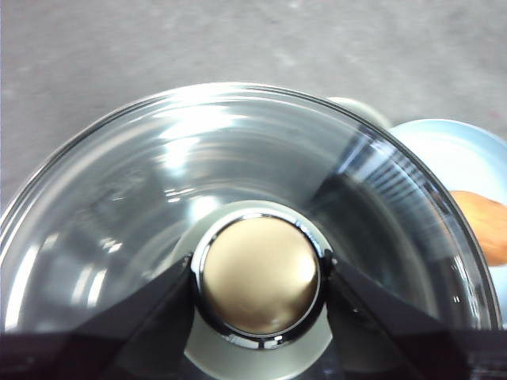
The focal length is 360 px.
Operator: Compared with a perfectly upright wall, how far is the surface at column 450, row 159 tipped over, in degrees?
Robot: 87°
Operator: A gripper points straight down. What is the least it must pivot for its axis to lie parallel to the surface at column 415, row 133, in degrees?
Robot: 59°
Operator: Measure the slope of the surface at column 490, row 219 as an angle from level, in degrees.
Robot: 6°
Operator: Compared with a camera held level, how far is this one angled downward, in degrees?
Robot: 66°
